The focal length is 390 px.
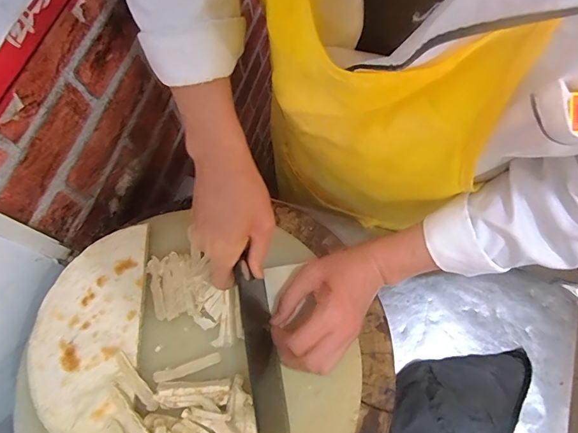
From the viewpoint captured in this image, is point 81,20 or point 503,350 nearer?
point 81,20

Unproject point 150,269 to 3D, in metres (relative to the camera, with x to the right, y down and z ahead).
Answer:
(-0.162, 0.062, 0.469)

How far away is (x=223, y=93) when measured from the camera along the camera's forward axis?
14.08 inches

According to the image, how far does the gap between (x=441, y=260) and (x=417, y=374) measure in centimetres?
18.5

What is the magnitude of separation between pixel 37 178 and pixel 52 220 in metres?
0.059

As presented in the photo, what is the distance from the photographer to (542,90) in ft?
0.674

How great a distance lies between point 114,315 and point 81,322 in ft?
0.122

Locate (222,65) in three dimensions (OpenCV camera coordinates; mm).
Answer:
(-57, -131, 346)

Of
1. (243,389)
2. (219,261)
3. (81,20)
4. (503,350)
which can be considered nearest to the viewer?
(219,261)

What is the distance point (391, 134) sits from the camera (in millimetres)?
298

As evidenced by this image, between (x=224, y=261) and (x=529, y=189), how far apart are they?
279 millimetres

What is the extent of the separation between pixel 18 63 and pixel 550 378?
702mm

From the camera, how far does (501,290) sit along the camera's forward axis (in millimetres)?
528

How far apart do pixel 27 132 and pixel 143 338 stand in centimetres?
25.1

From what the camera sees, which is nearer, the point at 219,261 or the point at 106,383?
the point at 219,261

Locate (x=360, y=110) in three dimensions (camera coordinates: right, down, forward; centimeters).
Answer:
(5.2, -7.7, 28.2)

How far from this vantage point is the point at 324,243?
0.497 metres

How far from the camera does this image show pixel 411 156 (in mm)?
321

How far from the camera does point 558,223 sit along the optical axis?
31.7 cm

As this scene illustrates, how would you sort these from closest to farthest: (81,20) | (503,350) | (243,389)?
(243,389) → (81,20) → (503,350)

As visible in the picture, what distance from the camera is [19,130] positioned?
0.411 m

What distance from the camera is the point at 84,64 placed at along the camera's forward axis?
47.1 cm
